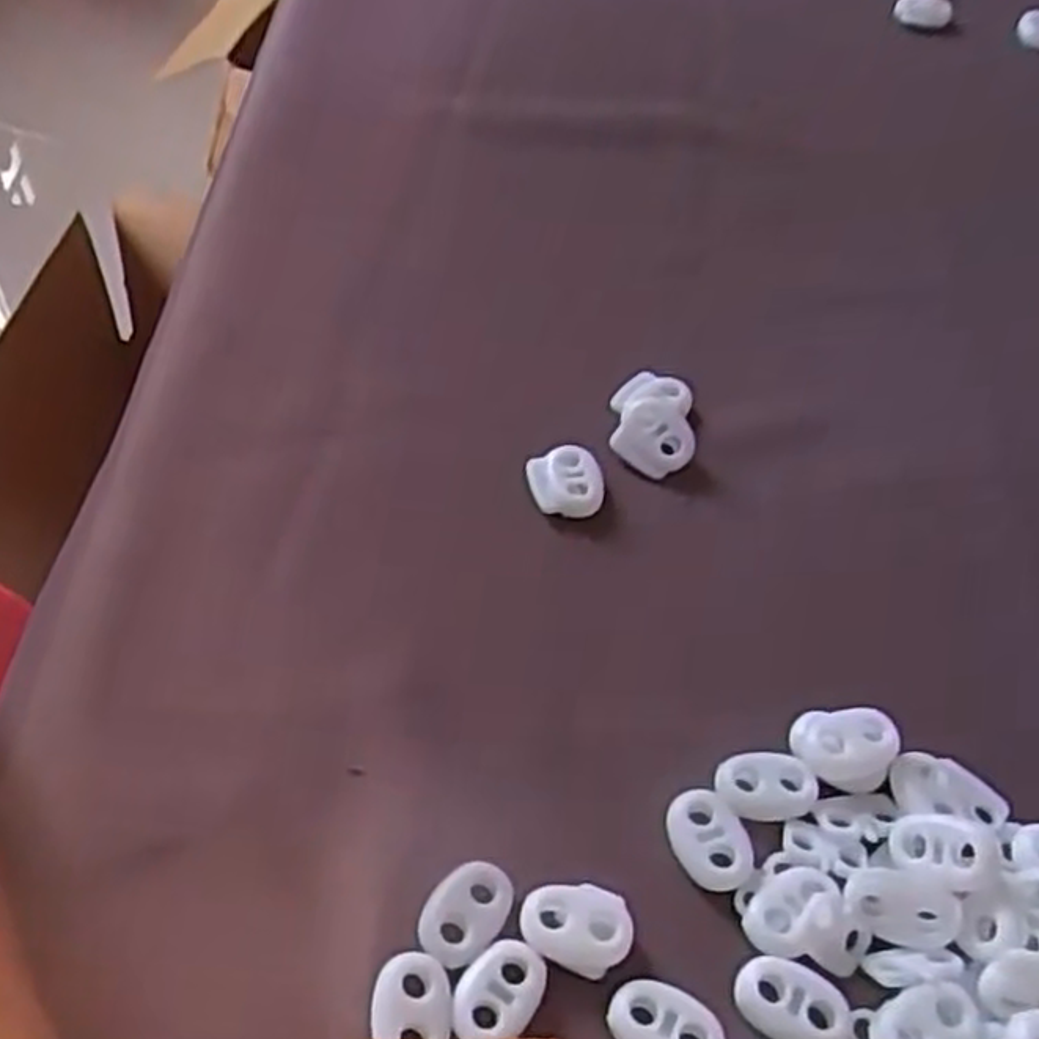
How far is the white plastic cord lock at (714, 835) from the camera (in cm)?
23.4
